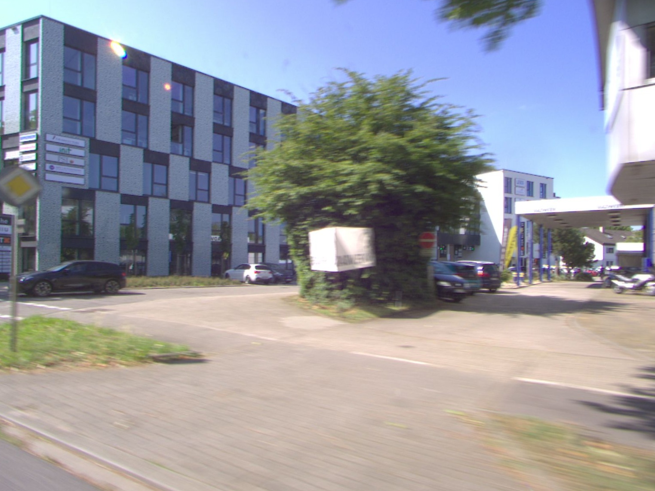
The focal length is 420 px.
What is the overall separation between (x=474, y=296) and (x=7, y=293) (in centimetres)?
2020

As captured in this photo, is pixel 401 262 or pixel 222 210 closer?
pixel 401 262

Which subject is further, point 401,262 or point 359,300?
point 401,262

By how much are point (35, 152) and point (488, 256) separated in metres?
70.9

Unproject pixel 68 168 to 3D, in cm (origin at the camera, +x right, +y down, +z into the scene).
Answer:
(-1892, -537, 3078)

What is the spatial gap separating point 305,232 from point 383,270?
310 centimetres

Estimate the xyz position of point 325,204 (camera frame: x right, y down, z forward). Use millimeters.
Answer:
(-74, -1544, 16533)

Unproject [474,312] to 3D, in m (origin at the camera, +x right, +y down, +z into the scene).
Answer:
(4.60, 2.02, 13.24)

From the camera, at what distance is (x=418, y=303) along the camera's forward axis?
14.5 meters

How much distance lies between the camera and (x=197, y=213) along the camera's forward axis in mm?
38172

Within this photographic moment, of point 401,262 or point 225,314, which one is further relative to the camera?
point 401,262

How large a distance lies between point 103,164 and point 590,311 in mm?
33408

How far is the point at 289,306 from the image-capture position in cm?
1369

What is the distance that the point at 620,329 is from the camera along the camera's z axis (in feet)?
32.0

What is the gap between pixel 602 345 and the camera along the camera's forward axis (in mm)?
8106

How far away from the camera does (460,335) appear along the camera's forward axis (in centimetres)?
905

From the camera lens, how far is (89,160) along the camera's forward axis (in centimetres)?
3188

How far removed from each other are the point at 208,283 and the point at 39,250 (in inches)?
522

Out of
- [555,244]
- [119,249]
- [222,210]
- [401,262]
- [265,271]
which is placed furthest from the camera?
[555,244]

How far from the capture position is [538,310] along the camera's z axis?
14.1 meters

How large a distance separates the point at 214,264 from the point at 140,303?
3029 cm

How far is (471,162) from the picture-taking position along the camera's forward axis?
15275 millimetres

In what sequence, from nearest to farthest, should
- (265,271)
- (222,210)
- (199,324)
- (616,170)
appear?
1. (199,324)
2. (616,170)
3. (265,271)
4. (222,210)
